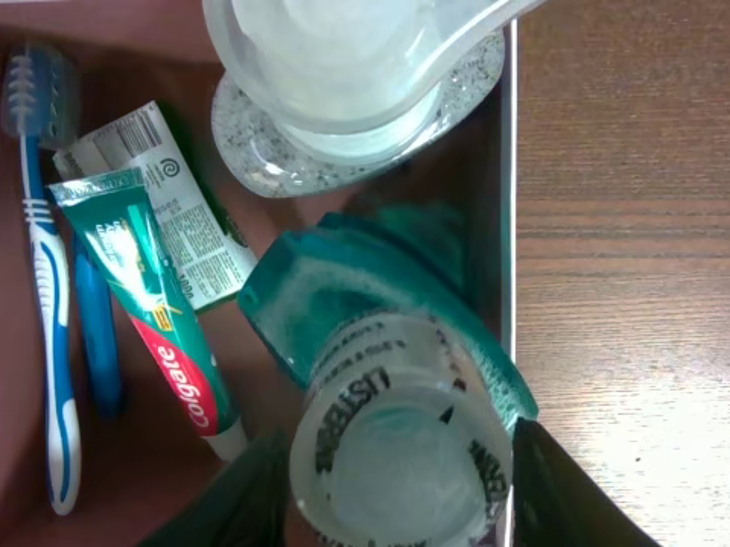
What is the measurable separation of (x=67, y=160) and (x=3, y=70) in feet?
0.13

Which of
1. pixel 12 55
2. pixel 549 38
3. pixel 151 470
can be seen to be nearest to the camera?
pixel 12 55

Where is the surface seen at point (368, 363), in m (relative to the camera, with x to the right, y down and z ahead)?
(0.001, 0.014, 0.074)

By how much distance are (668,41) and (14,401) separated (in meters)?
0.32

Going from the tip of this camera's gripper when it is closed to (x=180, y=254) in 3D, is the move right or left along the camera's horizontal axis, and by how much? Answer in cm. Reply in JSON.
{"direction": "left", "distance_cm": 8.1}

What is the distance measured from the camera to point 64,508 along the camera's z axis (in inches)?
8.17

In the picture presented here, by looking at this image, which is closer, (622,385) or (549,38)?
(549,38)

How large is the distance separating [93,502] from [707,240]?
309 millimetres

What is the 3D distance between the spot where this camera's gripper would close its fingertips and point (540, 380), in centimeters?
17.7

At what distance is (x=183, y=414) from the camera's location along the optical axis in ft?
0.83

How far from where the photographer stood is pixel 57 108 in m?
0.19

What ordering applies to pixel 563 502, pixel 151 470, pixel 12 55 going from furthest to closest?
1. pixel 151 470
2. pixel 12 55
3. pixel 563 502

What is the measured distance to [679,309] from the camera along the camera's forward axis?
0.783 feet

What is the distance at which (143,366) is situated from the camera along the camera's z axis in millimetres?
248

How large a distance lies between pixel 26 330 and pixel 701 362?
1.031 feet

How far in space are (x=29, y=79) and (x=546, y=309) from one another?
23.9cm

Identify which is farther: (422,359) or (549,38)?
(549,38)

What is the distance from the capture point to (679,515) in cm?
25.9

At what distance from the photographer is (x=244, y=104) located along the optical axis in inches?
4.82

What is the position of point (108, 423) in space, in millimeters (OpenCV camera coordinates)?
(-127, 74, 248)

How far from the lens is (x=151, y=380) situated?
250mm

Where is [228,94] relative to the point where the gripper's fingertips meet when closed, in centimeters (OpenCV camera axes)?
(-3.8, -8.0, 3.2)

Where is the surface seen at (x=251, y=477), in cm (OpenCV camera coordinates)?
(-1.6, 3.0, 7.2)

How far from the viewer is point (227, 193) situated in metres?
0.23

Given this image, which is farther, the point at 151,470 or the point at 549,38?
the point at 151,470

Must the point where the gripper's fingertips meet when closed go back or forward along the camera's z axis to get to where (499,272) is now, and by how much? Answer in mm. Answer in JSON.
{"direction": "forward", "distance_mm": 55}

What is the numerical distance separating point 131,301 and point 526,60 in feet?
0.65
